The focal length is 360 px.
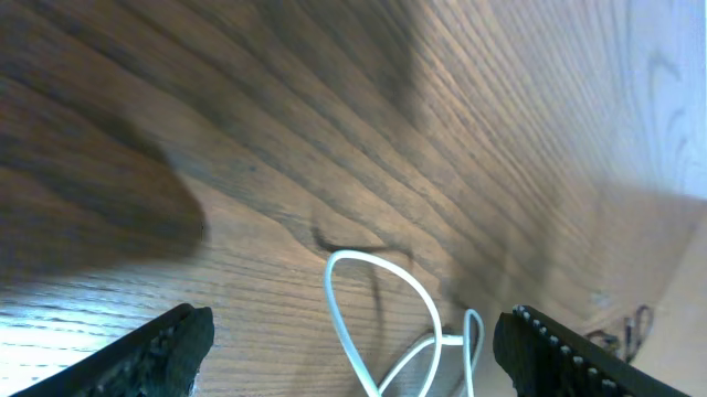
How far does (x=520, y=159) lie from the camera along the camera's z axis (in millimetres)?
216

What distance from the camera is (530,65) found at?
0.632 feet

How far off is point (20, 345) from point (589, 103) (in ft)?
1.037

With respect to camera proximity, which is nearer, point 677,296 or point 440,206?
point 440,206

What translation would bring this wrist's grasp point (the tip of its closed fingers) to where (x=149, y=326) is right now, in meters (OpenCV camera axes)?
(-0.044, -0.006, -0.018)

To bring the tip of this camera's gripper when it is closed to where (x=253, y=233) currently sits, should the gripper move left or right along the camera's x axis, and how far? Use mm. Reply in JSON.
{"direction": "left", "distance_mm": 33}

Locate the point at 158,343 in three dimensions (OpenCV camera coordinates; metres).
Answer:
(-0.042, 0.031, 0.076)

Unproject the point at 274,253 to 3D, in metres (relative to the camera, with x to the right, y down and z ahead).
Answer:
(-0.029, 0.019, 0.128)

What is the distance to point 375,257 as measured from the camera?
0.159 meters

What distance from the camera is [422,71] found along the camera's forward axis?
14.6 cm

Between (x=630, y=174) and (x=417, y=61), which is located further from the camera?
(x=630, y=174)

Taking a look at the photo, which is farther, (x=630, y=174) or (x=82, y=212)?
(x=630, y=174)

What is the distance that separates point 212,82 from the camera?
0.324ft

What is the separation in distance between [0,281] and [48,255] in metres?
0.010

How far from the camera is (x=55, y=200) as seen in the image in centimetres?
8.5

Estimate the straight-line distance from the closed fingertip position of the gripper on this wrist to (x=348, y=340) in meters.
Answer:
0.066

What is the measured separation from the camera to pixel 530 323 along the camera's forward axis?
8.4cm

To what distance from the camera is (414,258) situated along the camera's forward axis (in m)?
0.180

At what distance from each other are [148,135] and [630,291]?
0.665 metres

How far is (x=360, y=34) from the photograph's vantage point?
12.3 cm

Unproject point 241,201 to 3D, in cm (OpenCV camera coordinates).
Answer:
(-3.7, 0.1, 11.4)

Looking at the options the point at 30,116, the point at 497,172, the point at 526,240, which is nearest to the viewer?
the point at 30,116

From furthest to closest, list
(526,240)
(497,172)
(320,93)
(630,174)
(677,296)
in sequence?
(677,296) → (630,174) → (526,240) → (497,172) → (320,93)

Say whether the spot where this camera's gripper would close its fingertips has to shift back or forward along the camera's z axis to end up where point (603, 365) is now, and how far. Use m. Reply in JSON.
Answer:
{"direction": "back", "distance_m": 0.032}

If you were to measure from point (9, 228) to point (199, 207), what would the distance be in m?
0.042

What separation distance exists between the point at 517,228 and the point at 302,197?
172 mm
